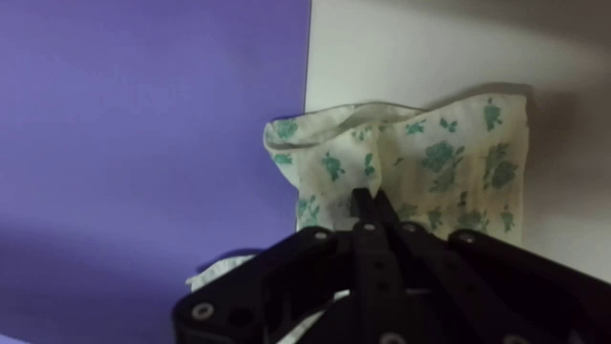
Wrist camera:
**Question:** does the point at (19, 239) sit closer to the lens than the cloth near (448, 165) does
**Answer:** No.

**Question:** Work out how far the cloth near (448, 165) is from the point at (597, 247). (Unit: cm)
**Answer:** 12.1 centimeters.

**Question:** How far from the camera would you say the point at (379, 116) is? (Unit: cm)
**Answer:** 19.6 centimeters.

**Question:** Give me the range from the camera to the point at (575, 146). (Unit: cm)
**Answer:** 20.2 centimeters.

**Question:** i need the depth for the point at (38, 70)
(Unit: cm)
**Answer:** 19.8 centimeters.

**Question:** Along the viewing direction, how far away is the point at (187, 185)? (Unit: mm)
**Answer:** 213 millimeters.

